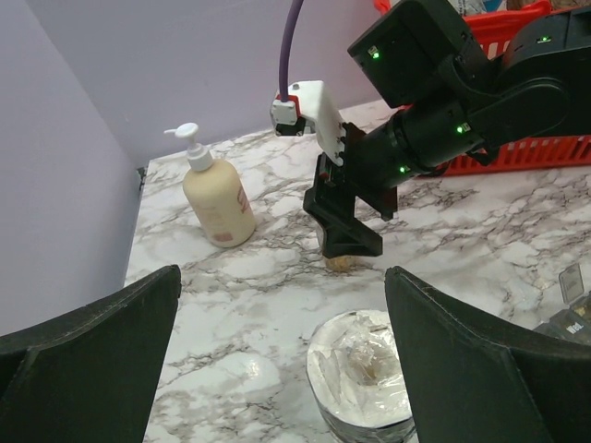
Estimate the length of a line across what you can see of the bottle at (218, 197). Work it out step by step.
True size ≈ 19.0 cm
Edges: (182, 125), (241, 243)
Size in the image = √((241 - 182)² + (243 - 125)²) = 132 px
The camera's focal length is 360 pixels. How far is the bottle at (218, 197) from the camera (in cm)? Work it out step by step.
Depth = focal length · true size / size in the image = 360 · 19.0 / 132 = 51.8 cm
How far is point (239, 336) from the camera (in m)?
0.448
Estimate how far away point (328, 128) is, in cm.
32.7
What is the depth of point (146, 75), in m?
0.661
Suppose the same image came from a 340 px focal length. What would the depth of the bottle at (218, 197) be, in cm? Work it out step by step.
Depth = focal length · true size / size in the image = 340 · 19.0 / 132 = 48.9 cm
